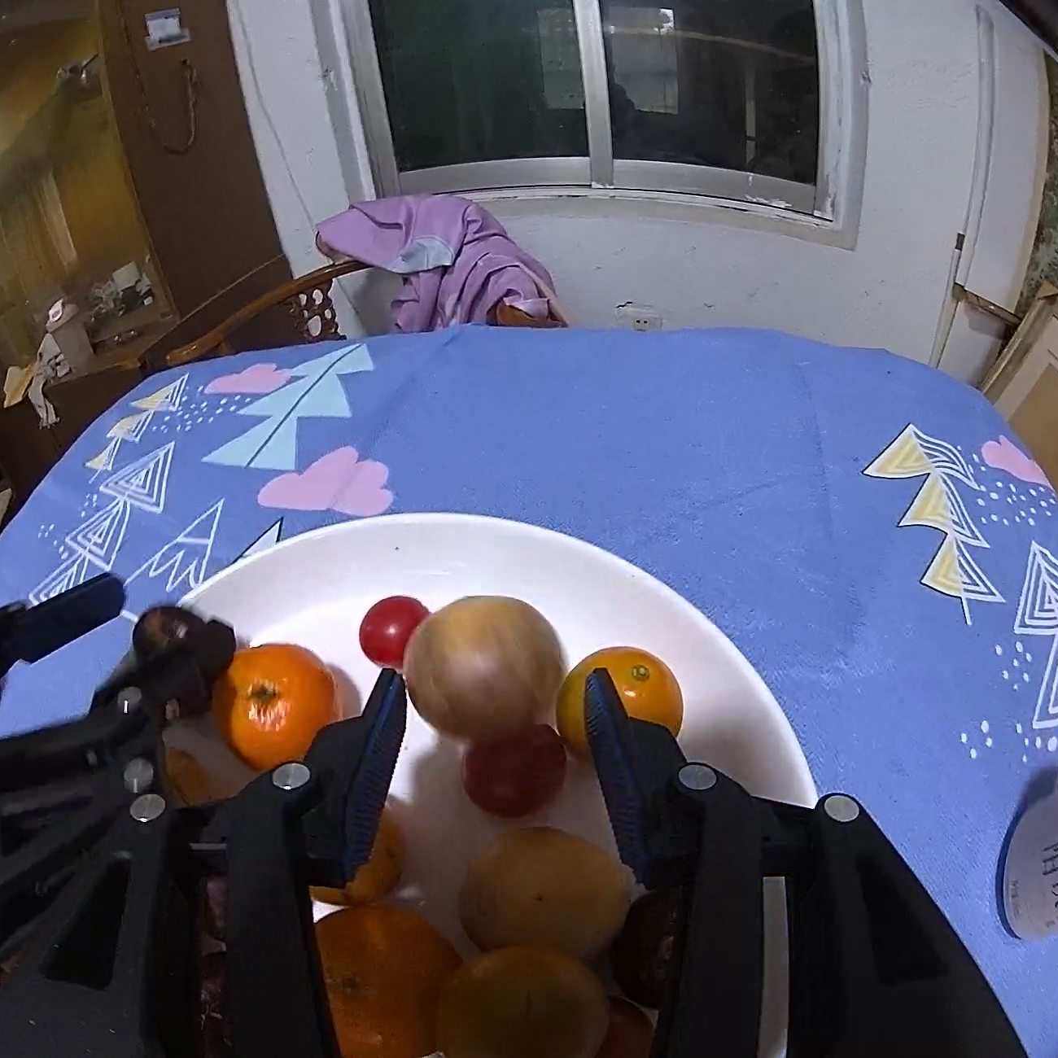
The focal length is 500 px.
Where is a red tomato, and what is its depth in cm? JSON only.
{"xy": [515, 770], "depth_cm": 12.9}
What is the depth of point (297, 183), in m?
0.913
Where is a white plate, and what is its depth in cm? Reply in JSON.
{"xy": [495, 554], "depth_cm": 18.1}
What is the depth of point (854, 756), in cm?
14.0
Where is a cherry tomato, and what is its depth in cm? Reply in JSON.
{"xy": [393, 629], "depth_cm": 16.8}
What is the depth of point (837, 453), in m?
0.236
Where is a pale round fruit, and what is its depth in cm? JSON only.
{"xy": [483, 668], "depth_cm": 11.3}
